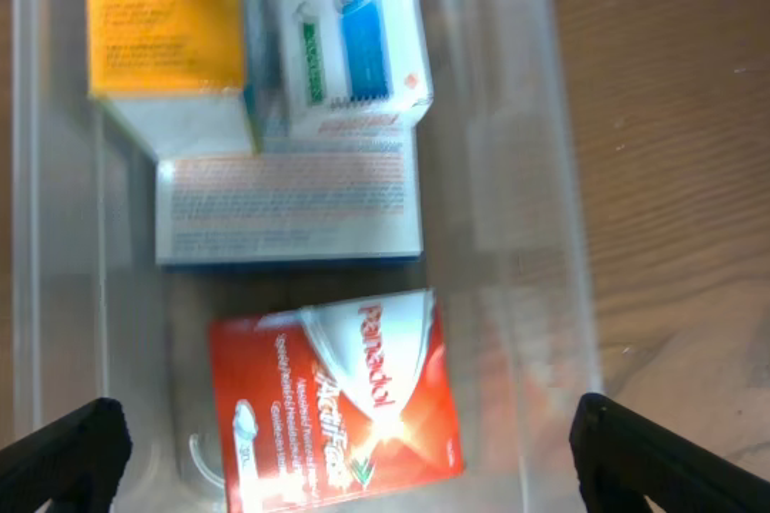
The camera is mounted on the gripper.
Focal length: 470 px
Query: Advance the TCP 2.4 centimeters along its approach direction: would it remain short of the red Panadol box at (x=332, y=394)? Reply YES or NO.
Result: YES
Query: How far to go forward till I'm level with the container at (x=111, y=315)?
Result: About 9.1 centimeters
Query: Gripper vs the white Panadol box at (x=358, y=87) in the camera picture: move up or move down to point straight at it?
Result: Up
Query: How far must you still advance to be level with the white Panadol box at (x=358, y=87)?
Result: About 9.6 centimeters
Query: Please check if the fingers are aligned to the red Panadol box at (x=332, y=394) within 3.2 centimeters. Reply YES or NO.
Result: NO
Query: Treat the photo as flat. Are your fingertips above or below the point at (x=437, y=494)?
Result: Above
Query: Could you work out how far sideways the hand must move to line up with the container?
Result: Left 9.4 centimeters
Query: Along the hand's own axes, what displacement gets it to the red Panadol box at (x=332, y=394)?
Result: Left 0.1 centimeters, then down 4.2 centimeters, then forward 5.4 centimeters
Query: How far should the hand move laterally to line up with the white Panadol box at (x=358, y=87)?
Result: Right 0.7 centimeters
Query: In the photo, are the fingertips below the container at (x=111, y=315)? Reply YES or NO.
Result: YES
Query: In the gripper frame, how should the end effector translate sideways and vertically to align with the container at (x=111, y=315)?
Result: Left 9.4 centimeters, then down 3.4 centimeters
